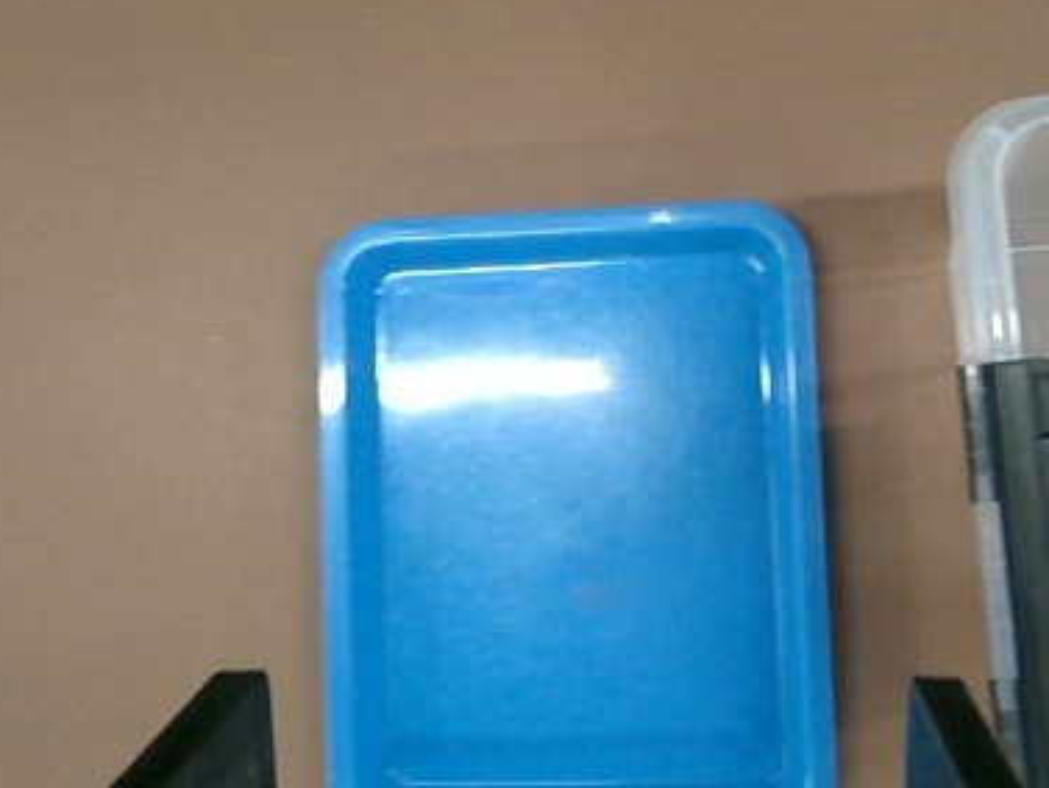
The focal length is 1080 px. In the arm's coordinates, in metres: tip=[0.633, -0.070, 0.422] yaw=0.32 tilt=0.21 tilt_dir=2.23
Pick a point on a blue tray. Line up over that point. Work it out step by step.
Blue tray: pixel (571, 458)
Spot straight below the gripper: (698, 534)
Gap right in the image ≈ -0.069 m
Gap up in the image ≈ 0.043 m
Image right, in the arm's axes = (cos(yaw), sin(yaw)) = (cos(0.32), sin(0.32)) = (0.949, 0.315)
Image up, in the arm's axes = (-sin(yaw), cos(yaw)) = (-0.315, 0.949)
Move = gap right × image right + gap up × image up = -0.069 × (0.949, 0.315) + 0.043 × (-0.315, 0.949) = (-0.079, 0.019) m
Target = tip + move = (0.633, -0.070) + (-0.079, 0.019) = (0.554, -0.051) m
Distance to move = √((-0.079)² + 0.019²) = 0.081 m
Lined up before moving (within 0.02 m)? 0.081 ≥ 0.02, so no
